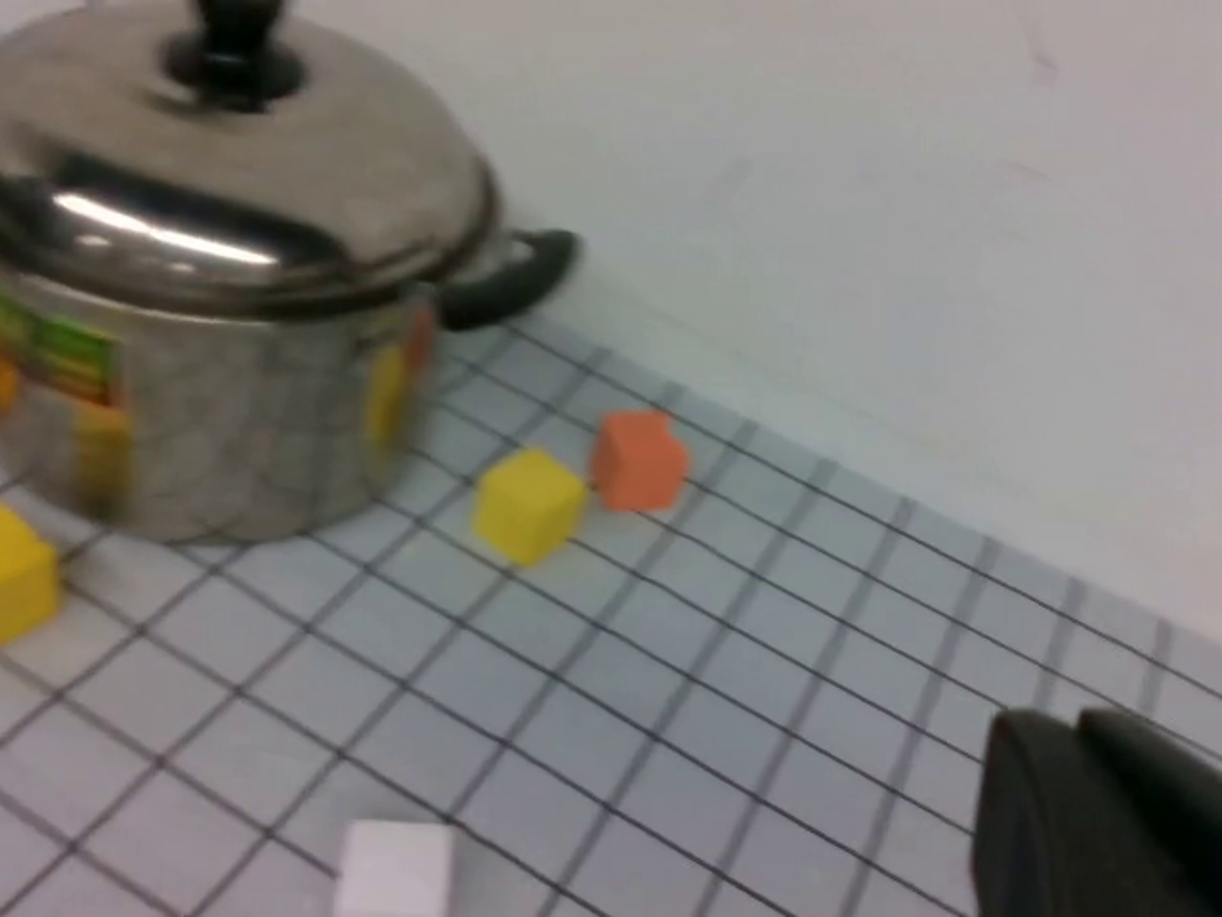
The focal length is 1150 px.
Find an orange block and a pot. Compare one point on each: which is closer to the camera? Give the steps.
Orange block: at (638, 467), depth ≈ 55.2 cm
Pot: at (252, 218), depth ≈ 39.8 cm
Compare the depths: 39.8 < 55.2
Answer: pot
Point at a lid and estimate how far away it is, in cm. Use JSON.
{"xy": [205, 163], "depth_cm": 40.3}
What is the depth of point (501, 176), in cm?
62.8
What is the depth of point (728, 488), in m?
0.602
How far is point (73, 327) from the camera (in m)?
0.400
